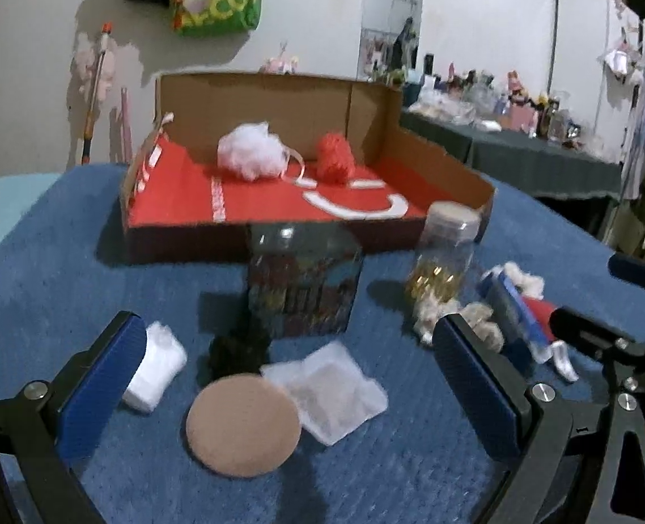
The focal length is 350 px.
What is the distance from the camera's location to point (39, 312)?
0.19m

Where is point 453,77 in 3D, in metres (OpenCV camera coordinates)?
(0.605, -0.793, 1.324)

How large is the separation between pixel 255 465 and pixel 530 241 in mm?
409

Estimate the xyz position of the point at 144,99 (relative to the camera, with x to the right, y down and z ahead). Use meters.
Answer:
(-0.687, -0.620, 1.125)

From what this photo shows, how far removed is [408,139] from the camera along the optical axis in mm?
474

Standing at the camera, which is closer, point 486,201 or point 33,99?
point 486,201

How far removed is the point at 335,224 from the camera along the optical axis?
228 mm

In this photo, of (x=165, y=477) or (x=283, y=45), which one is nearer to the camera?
(x=165, y=477)

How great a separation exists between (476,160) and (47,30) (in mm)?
1640

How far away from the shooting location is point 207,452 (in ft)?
0.45

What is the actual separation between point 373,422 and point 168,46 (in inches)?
54.38

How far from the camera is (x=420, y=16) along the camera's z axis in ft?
4.10

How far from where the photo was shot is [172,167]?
0.39m

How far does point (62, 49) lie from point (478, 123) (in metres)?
1.62

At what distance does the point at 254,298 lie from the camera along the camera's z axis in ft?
0.66

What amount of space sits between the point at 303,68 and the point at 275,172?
1.05 metres

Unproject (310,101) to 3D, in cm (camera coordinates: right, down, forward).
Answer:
(-1.4, -23.3, 47.2)

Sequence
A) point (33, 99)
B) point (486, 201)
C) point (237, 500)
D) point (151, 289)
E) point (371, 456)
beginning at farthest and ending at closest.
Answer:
point (33, 99) > point (486, 201) > point (151, 289) > point (371, 456) > point (237, 500)

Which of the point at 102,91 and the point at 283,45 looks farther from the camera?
the point at 283,45

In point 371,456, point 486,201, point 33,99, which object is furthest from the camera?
point 33,99

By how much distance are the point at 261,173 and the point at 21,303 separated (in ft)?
1.04

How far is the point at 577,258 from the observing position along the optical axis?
1.202 ft

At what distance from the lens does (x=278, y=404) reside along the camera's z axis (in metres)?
0.16
